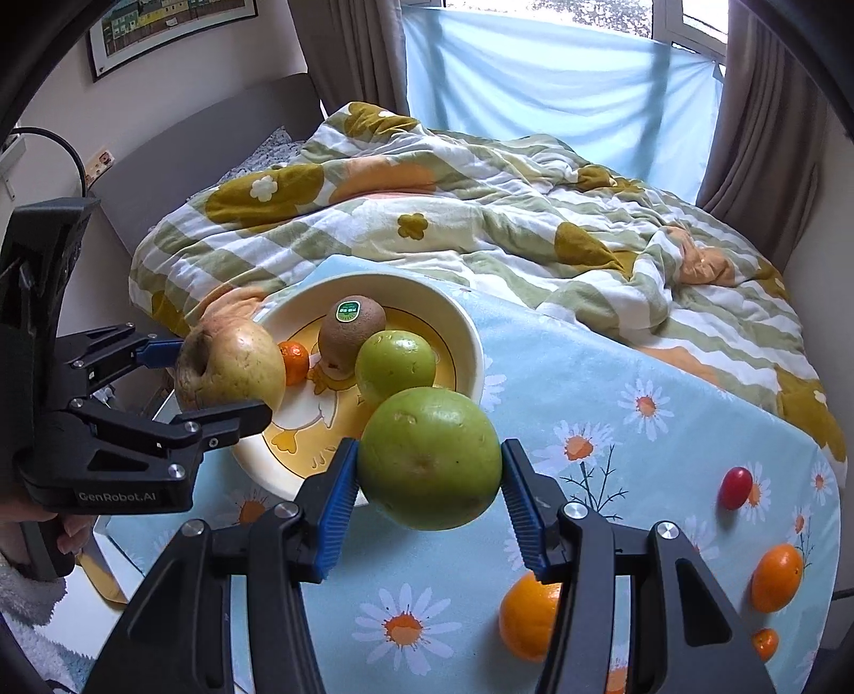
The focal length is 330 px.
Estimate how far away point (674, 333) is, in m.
0.48
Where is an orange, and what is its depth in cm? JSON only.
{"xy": [529, 606], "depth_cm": 12.5}
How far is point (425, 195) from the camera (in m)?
0.71
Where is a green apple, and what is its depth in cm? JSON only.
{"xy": [428, 463], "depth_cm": 9.2}
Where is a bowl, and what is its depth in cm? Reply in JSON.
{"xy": [321, 410], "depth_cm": 24.0}
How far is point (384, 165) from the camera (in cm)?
69.9
